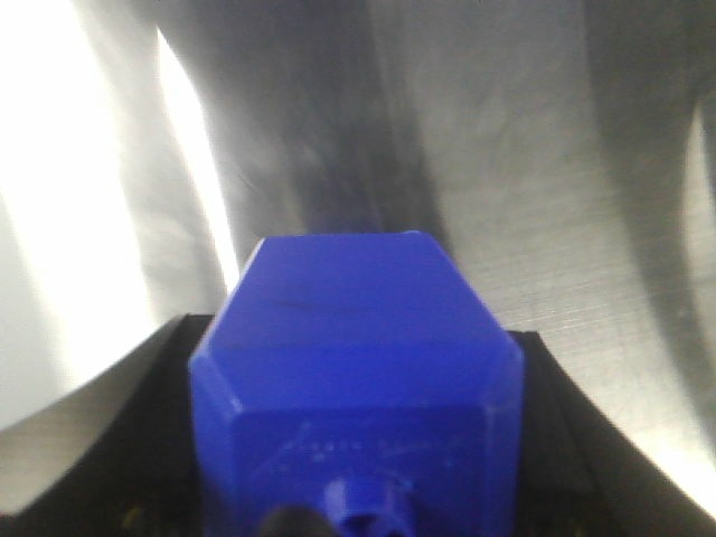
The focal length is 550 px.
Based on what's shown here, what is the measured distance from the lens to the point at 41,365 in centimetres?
22.0

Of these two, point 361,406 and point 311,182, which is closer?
point 361,406

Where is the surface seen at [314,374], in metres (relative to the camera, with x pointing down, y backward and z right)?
(0.017, -0.073, -0.004)

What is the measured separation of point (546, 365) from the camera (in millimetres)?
98

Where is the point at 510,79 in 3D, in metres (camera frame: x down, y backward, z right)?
(-0.063, -0.215, 0.064)

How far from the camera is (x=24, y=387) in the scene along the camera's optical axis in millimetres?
221

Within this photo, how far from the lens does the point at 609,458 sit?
7.5cm

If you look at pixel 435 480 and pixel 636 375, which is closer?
pixel 435 480

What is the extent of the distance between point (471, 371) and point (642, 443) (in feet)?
0.623

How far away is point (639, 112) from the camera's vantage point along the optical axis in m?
0.217

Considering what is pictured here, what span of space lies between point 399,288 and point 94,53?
0.176 m

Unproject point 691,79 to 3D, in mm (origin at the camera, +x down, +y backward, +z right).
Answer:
(-64, -217, 135)

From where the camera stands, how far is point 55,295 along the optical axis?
218 millimetres

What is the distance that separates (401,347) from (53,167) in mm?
188

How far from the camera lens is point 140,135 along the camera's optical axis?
8.41 inches

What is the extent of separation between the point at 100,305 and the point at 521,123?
18.0 centimetres

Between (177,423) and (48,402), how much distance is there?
0.170m

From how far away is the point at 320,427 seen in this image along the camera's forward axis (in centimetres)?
7.0

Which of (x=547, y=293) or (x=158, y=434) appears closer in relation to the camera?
(x=158, y=434)

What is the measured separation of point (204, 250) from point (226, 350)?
0.490 feet

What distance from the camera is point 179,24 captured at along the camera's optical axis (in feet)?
0.691
